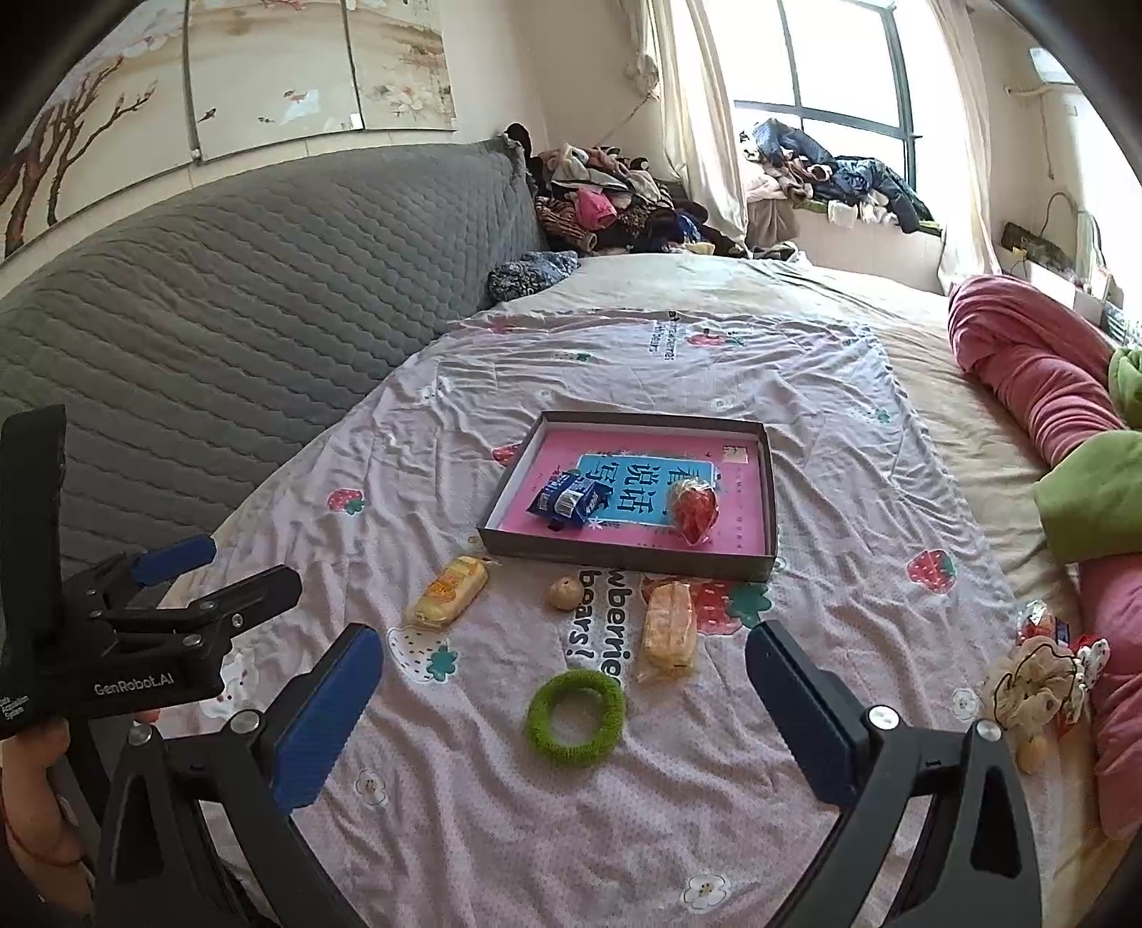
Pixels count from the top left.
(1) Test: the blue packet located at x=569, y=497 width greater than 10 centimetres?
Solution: No
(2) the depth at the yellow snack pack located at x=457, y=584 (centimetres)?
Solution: Depth: 40.6 centimetres.
